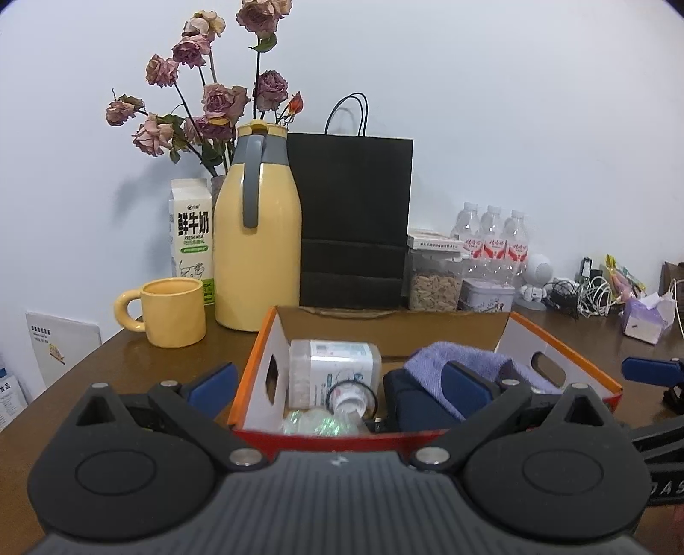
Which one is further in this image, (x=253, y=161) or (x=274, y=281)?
(x=274, y=281)

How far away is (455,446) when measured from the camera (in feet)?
0.205

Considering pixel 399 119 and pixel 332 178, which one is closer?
pixel 332 178

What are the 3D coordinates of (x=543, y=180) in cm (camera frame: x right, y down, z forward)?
(51.2, -26.5, 65.8)

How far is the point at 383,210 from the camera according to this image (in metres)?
0.564

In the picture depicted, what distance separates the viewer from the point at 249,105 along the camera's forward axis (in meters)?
0.539

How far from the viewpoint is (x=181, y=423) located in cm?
6.9

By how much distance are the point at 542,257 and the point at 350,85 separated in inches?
23.44

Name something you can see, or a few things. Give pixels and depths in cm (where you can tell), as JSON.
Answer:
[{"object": "white labelled tub", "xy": [334, 371], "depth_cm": 27.5}, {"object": "milk carton", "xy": [192, 243], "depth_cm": 51.6}, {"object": "black paper bag", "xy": [354, 222], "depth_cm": 57.4}, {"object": "yellow flask", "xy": [256, 255], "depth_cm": 43.6}, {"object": "brown table", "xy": [86, 384]}, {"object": "white wall", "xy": [513, 106], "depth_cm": 61.1}]

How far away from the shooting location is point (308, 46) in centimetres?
57.4

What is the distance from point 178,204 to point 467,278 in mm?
590

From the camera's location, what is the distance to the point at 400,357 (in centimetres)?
41.2

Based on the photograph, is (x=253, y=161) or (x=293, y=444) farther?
(x=253, y=161)

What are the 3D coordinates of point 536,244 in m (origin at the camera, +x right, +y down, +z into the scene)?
(0.499, -0.104, 0.701)

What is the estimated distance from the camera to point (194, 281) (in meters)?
0.440

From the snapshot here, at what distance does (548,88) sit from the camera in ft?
1.938

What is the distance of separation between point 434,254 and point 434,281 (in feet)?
0.180

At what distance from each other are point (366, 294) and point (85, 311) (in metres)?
0.817
